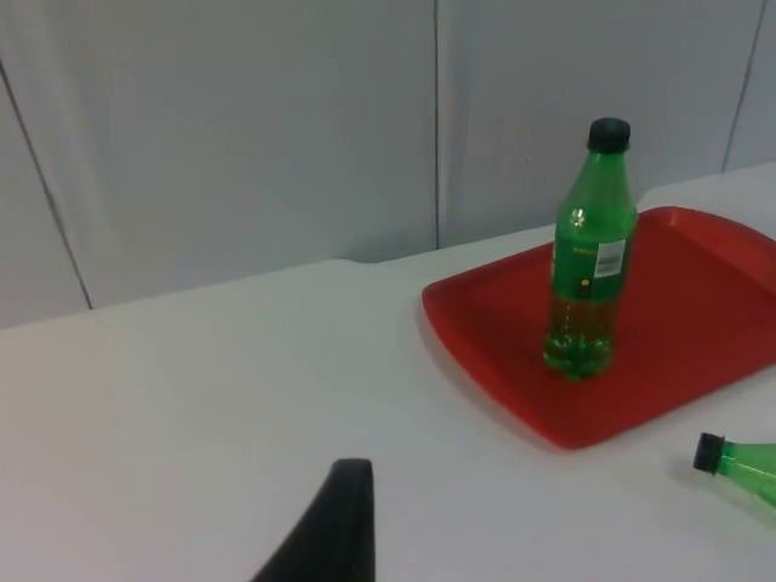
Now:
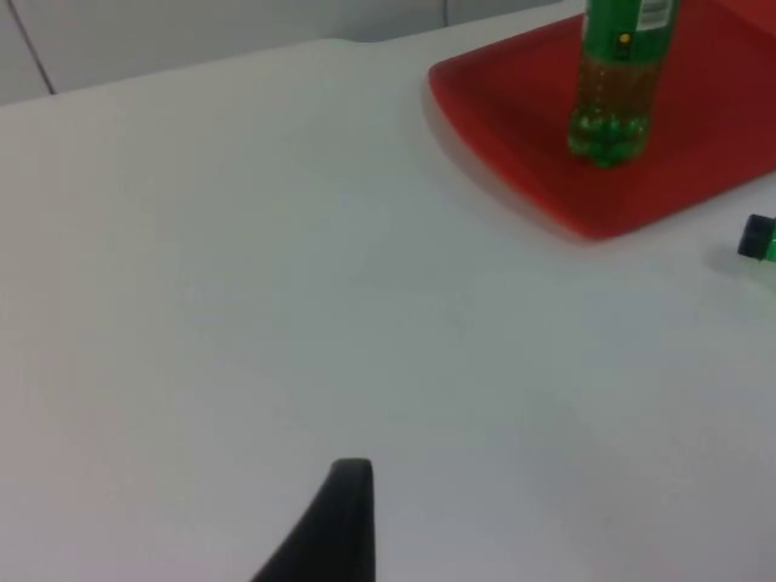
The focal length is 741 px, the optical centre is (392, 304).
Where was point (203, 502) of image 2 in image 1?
out of view
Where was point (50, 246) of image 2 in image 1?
[82, 452]
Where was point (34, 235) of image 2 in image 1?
[68, 441]
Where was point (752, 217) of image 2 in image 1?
[703, 435]
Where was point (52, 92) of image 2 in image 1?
[90, 308]
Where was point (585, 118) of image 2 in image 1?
[556, 339]
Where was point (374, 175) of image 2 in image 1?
[373, 384]
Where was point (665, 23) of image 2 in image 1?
[618, 271]
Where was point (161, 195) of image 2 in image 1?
[184, 403]
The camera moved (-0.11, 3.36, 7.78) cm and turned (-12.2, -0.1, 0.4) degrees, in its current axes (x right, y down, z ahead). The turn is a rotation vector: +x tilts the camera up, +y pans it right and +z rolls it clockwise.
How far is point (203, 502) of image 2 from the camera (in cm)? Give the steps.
In image 1: out of view, so can't triangulate
Depth ≈ 42.3 cm
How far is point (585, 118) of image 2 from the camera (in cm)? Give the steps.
In image 1: (556, 339)
Lens distortion: small
Without the rotation = (556, 339) rotated by (12.2, 0.1, -0.4) degrees = (559, 179)
Parallax in y = 179 - 118 = 61 px
Pixels from centre = 179 - 304 = -125 px
Depth = (focal length × move down - pixels from centre × move ahead) / parallax = (741 × 3.36 - (-125) × 7.78) / 61 = (2489.76 - (-972.5)) / 61 = 3462.26 / 61 = 56.8 cm
